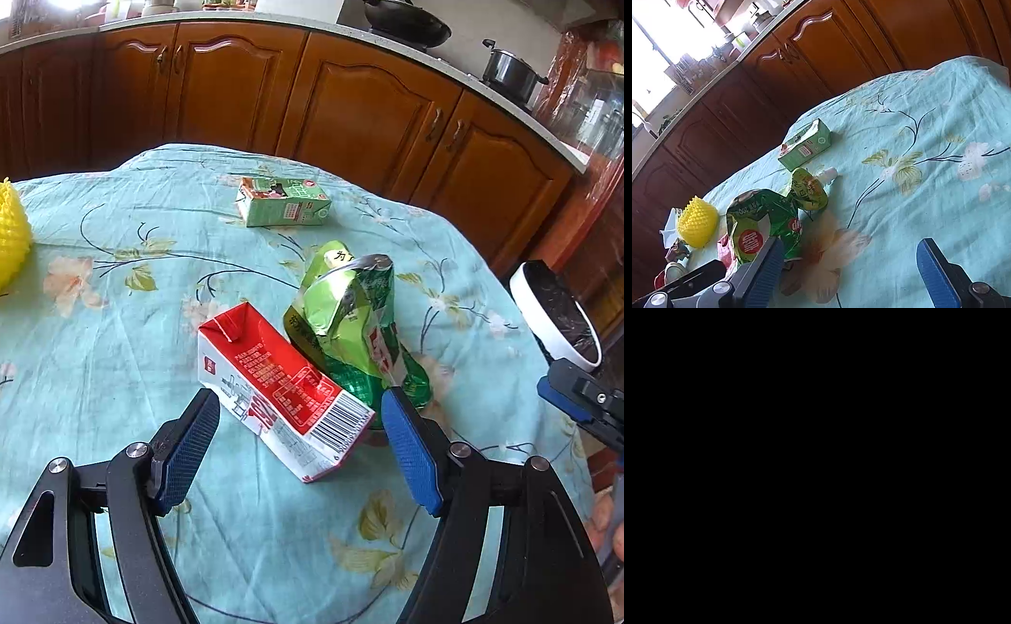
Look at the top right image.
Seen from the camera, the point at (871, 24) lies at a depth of 32.1 in.
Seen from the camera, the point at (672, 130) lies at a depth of 47.8 in.
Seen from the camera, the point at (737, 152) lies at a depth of 57.9 in.
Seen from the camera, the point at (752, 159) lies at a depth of 60.3 in.
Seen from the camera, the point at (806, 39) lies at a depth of 41.4 in.
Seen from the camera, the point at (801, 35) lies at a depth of 41.0 in.
